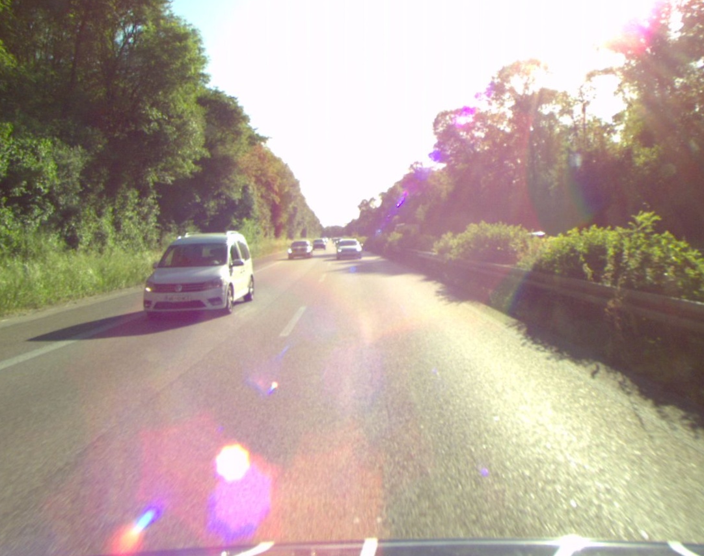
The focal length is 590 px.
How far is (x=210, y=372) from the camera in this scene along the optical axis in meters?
7.75

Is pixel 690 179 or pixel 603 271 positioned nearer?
pixel 603 271

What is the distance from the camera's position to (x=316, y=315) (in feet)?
42.8

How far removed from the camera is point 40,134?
24135mm

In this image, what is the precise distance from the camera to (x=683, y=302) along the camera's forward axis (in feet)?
21.0

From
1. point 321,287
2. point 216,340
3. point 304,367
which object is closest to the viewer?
point 304,367

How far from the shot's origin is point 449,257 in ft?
66.6

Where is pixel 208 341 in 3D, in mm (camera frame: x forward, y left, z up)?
(10243, 2409, -1051)

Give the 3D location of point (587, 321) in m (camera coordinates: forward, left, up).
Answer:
(11.32, -4.55, -0.83)

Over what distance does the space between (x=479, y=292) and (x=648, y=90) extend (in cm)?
5092

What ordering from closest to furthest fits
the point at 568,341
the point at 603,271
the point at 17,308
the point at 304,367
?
the point at 304,367
the point at 568,341
the point at 603,271
the point at 17,308

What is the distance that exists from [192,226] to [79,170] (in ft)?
65.8

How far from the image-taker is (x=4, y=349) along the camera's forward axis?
34.1 ft

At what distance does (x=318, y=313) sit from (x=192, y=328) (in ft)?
9.01

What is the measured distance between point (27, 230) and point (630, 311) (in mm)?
20881

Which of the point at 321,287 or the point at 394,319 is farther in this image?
the point at 321,287

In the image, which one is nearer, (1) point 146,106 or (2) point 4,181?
(2) point 4,181

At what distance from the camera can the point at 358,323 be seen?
1153 centimetres

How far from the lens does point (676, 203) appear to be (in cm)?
3635

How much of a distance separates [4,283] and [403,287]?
35.9 feet

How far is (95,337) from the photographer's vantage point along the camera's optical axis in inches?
443

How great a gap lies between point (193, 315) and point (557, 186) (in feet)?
139

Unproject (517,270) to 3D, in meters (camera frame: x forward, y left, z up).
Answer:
(13.87, -3.94, 0.19)
